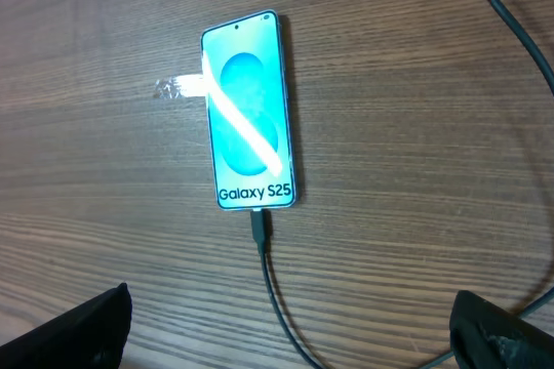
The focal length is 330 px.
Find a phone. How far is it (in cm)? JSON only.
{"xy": [243, 65], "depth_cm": 25.6}
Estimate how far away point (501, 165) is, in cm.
20.5
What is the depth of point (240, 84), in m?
0.258
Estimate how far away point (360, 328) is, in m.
0.242
